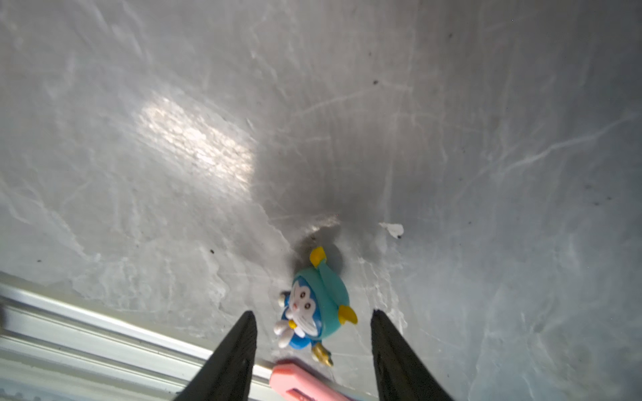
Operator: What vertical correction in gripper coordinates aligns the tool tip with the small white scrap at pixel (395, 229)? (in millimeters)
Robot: Up by 25 mm
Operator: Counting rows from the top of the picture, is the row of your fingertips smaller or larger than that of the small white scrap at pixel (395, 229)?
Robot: Larger
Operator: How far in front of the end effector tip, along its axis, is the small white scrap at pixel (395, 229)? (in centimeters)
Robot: 2.9 cm
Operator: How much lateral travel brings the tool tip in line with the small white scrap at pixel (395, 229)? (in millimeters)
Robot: Right by 39 mm
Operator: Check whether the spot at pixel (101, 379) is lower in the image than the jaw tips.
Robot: Yes
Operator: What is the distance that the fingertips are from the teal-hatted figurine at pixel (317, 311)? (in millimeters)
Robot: 5 mm
